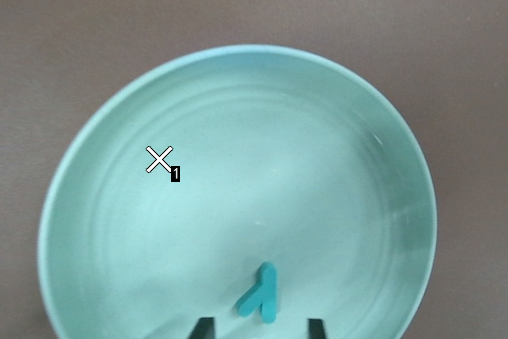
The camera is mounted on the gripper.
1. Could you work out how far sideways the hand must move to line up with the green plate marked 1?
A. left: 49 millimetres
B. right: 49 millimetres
A. left: 49 millimetres
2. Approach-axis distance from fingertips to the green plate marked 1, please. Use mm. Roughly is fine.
11 millimetres
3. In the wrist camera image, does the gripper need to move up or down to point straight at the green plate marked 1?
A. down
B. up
B. up
